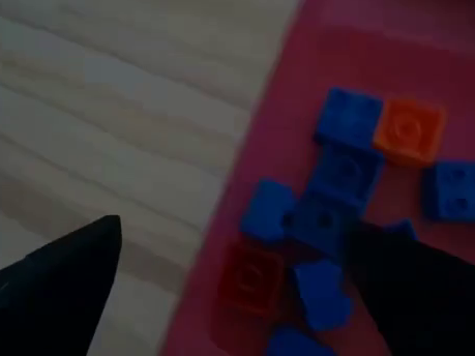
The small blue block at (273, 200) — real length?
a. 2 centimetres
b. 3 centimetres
b
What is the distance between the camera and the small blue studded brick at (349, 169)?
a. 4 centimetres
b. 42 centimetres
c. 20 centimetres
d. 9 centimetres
c
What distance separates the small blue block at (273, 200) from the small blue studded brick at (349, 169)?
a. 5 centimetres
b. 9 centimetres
a
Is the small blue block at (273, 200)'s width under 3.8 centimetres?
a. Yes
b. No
a
